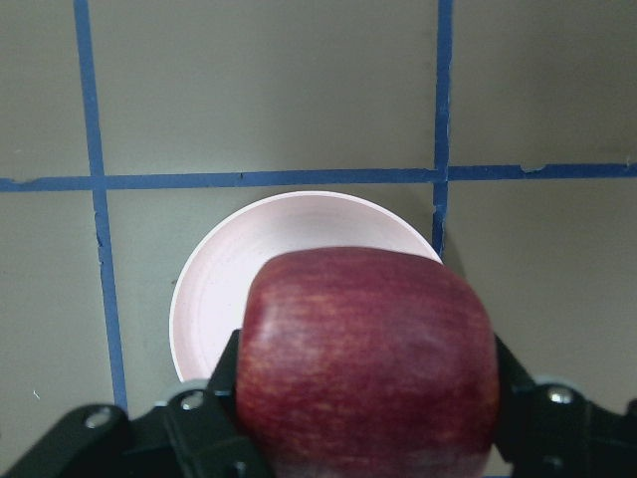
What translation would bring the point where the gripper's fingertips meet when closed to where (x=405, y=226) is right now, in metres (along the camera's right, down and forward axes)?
(0.039, -0.045, 0.139)

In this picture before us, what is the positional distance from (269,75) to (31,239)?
0.210 meters

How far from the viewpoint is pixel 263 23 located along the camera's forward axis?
30.9cm

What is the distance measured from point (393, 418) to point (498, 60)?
0.899ft

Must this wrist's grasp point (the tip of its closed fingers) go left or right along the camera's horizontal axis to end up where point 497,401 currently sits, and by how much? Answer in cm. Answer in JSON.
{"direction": "right", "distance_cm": 3.2}

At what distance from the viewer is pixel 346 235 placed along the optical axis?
1.059ft

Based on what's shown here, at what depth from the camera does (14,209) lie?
13.21 inches

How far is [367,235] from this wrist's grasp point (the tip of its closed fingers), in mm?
166

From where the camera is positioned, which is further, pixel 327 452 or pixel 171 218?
pixel 171 218

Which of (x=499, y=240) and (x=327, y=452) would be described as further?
(x=499, y=240)

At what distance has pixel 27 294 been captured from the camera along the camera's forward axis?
0.347 metres

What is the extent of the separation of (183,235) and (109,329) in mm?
94

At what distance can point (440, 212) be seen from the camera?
327 mm

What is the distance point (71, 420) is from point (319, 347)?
57 mm

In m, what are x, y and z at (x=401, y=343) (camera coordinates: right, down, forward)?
(0.018, 0.026, 0.113)

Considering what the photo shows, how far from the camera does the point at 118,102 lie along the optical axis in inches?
12.60

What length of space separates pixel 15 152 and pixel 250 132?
16.8 cm

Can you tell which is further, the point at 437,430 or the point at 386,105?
the point at 386,105

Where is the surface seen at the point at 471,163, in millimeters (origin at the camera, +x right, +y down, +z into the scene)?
(100, -50, 321)

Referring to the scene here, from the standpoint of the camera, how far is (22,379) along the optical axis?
360 millimetres

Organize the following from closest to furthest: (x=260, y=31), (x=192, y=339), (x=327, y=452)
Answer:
(x=327, y=452)
(x=260, y=31)
(x=192, y=339)

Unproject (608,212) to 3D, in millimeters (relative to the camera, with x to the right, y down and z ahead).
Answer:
(197, -17, 324)

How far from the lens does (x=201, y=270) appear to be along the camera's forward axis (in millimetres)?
318

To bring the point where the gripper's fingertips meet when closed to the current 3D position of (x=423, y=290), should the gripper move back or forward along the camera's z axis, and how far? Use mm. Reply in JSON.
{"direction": "back", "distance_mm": 36}

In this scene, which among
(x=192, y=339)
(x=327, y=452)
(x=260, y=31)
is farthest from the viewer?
(x=192, y=339)

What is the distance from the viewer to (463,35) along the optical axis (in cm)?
30.6

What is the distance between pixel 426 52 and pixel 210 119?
0.500ft
